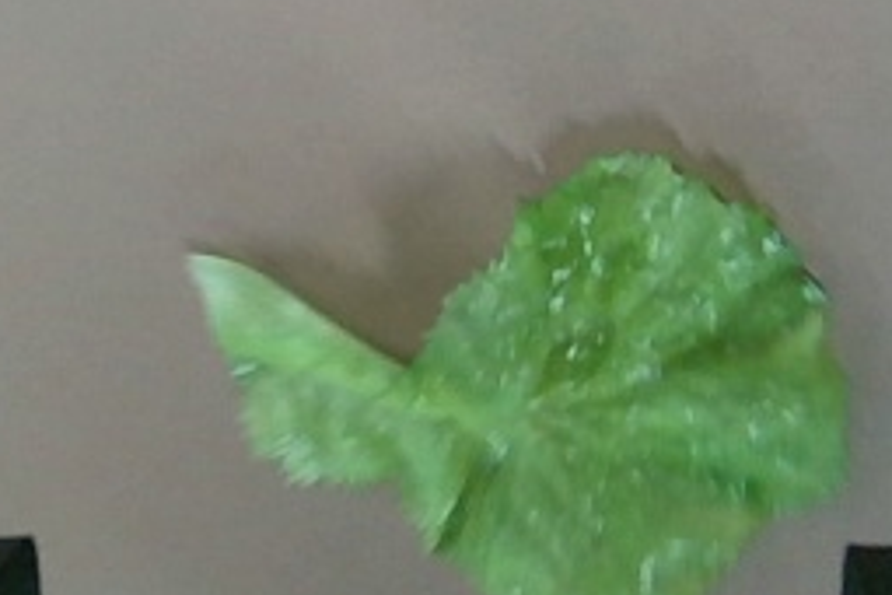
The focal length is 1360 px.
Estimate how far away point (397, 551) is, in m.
0.370
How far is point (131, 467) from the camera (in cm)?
37.1
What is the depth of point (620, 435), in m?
0.343
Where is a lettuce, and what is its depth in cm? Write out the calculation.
Pixel: (627, 390)
Edges: (291, 476), (828, 346)
Size in the image = sqrt((828 - 291)^2 + (476 - 346)^2) = 553 px
Actual size: about 14.6 cm
Depth = focal length * actual size / size in the image = 1360 * 14.6 / 553 = 35.9 cm
